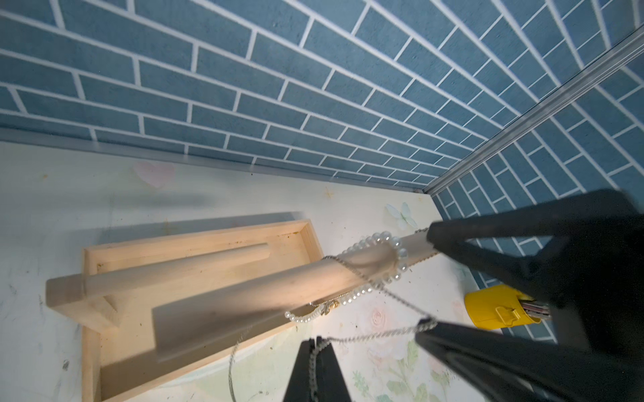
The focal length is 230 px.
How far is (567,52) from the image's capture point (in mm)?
446

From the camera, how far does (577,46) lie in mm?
439

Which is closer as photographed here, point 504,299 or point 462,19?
point 462,19

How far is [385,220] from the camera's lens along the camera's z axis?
0.586 meters

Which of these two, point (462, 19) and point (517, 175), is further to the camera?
point (517, 175)

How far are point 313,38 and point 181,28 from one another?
0.152 metres

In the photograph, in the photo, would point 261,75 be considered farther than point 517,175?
No

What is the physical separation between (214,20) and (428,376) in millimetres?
612

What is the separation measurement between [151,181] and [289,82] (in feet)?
0.826

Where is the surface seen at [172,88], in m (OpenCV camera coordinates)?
(-0.184, -0.154, 0.292)

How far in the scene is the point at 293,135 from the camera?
17.09 inches

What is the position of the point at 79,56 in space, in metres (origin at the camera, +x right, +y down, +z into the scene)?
(-0.243, -0.156, 0.234)

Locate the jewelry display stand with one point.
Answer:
(209, 250)

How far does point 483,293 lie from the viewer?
0.555 metres

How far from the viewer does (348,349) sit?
373mm

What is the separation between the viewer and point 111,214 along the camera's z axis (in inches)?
11.70

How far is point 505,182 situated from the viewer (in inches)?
24.80

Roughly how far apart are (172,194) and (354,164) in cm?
40.0
